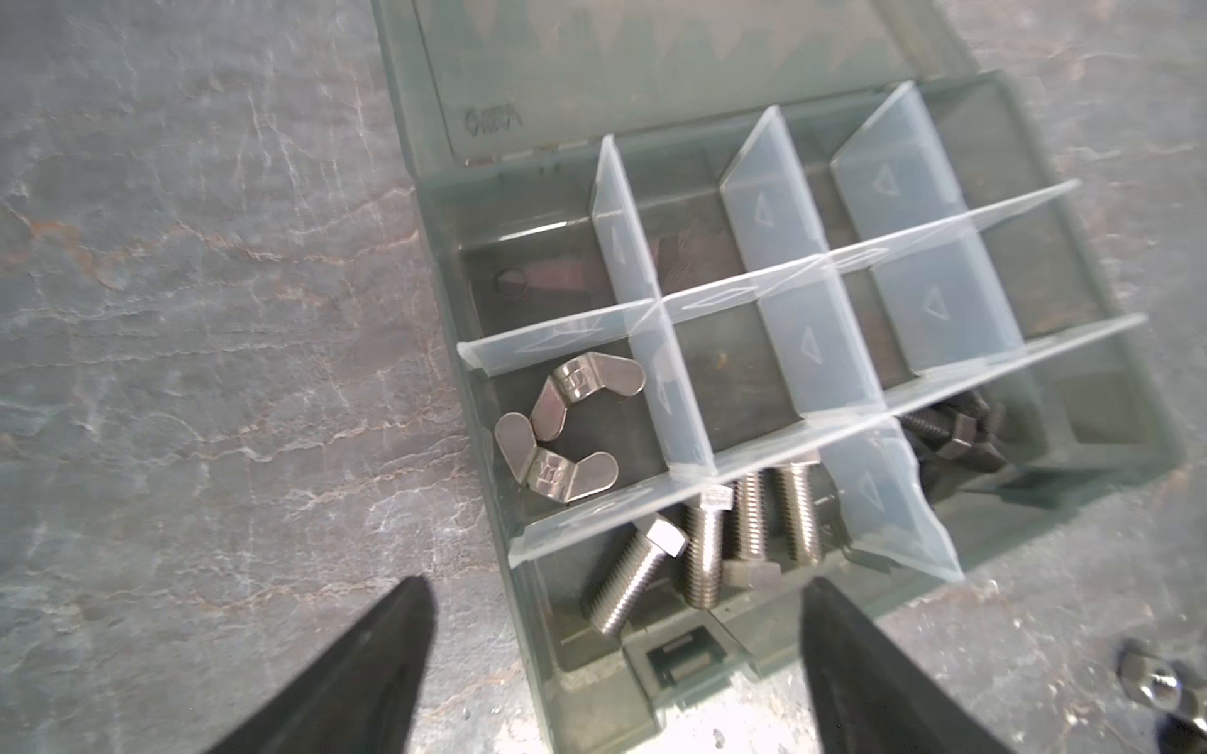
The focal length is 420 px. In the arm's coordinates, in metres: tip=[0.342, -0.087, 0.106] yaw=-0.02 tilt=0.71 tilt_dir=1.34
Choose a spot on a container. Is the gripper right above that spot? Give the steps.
Container: pixel (706, 197)
Where the gripper would land: (569, 538)
Error right in the picture ~ 0.070 m
Error up in the picture ~ 0.159 m
Picture right, in the arm's axes = (cos(yaw), sin(yaw)) = (cos(-0.02), sin(-0.02)) = (1.000, -0.020)
Picture up, in the arm's axes = (-sin(yaw), cos(yaw)) = (0.020, 1.000)
Move = error right * picture right + error up * picture up = 0.070 * (1.000, -0.020) + 0.159 * (0.020, 1.000) = (0.073, 0.158) m
Target = tip + move = (0.342, -0.087) + (0.073, 0.158) = (0.415, 0.071) m
Distance to move = sqrt(0.073**2 + 0.158**2) = 0.174 m
Lined up (within 0.02 m)? 0.174 >= 0.02, so no
